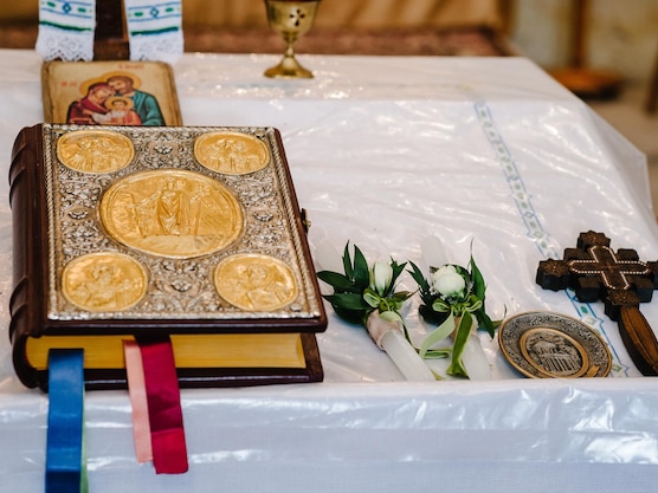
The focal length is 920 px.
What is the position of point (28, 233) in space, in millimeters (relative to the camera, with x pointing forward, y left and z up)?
(1040, 340, 15)

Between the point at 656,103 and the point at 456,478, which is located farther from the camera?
the point at 656,103

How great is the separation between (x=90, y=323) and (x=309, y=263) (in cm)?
27

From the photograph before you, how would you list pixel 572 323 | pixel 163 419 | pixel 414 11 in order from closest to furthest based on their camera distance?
pixel 163 419 → pixel 572 323 → pixel 414 11

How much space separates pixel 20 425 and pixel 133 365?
14 centimetres

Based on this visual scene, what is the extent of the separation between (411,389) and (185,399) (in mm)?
258

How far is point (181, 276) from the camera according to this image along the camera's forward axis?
1010mm

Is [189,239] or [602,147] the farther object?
[602,147]

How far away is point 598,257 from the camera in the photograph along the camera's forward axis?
135 cm

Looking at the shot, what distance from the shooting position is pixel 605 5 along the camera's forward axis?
4.33 metres

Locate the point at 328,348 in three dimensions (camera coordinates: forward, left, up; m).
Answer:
(1.17, 0.00, -0.13)

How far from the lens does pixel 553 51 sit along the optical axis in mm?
4344

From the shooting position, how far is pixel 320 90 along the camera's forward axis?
1.77m

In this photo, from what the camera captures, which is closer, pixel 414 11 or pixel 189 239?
pixel 189 239

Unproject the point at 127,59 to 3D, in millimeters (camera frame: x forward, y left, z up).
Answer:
(1750, 385, 357)

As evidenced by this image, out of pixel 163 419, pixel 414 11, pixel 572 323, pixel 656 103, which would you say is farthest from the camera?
pixel 656 103

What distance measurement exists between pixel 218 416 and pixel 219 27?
2507mm

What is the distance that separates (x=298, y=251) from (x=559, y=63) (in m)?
3.58

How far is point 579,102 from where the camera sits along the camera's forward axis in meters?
1.79

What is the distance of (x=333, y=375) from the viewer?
1136 millimetres

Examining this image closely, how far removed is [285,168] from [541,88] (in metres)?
0.83

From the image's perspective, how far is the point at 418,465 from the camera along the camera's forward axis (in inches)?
43.3

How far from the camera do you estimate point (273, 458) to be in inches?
42.3
